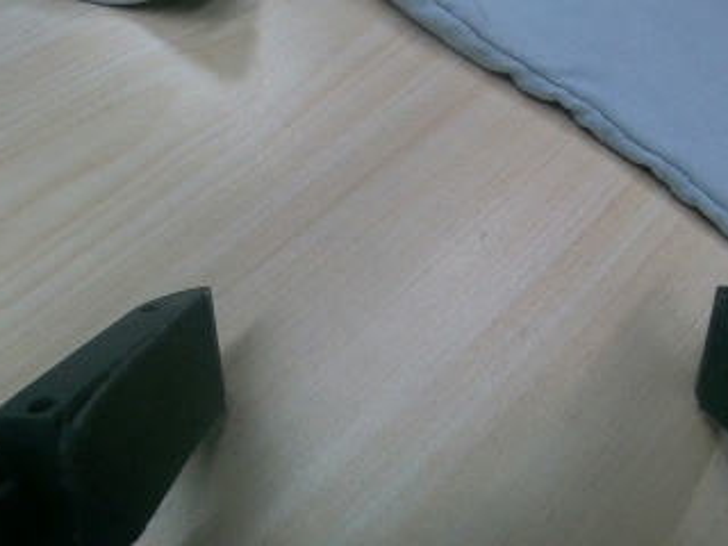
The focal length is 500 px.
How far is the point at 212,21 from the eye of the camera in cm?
15.2

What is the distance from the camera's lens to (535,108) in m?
0.13

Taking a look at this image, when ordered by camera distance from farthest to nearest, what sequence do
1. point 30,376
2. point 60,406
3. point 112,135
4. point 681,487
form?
point 112,135
point 30,376
point 681,487
point 60,406

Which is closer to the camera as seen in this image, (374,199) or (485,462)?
(485,462)

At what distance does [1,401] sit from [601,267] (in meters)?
0.13

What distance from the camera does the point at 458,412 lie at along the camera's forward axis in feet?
0.31

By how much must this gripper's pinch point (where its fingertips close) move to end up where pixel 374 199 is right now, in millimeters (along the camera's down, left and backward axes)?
(-25, 18, -6)

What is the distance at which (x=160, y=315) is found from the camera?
0.08 metres

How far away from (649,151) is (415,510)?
3.90 inches

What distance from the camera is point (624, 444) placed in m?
0.09

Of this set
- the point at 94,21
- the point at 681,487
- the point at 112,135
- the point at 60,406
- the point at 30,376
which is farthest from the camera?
the point at 94,21

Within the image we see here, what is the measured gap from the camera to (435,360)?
0.326 ft

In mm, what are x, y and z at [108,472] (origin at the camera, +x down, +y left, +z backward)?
(24, 31, -62)

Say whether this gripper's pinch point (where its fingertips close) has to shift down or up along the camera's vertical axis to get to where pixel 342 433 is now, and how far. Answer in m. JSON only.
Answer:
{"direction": "down", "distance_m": 0.023}

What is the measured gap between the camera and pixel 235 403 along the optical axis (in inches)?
3.90

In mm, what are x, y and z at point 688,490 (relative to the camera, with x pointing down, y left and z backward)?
(40, -59, -84)

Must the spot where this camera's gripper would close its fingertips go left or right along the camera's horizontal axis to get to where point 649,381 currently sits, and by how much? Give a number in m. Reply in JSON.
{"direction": "right", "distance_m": 0.037}

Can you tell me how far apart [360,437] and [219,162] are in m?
0.08

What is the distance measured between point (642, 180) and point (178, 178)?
0.11 meters

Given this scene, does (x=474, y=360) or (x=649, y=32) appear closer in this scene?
(x=474, y=360)

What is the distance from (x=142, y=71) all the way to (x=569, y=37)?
0.397 ft

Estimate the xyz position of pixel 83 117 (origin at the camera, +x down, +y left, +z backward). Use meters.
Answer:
(-0.041, 0.074, -0.138)

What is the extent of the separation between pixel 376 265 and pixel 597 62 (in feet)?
0.28

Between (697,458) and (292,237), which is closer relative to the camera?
(697,458)

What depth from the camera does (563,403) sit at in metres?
0.09

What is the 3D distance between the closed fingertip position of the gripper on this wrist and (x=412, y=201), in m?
0.03

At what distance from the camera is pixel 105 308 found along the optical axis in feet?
0.36
